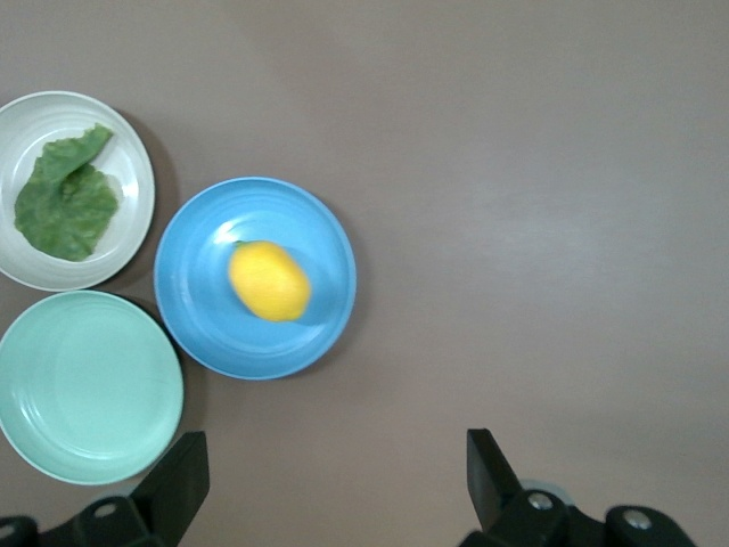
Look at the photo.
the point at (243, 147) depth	442 mm.
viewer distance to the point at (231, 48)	438 mm.
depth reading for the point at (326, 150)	439 mm.
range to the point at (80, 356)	447 mm.
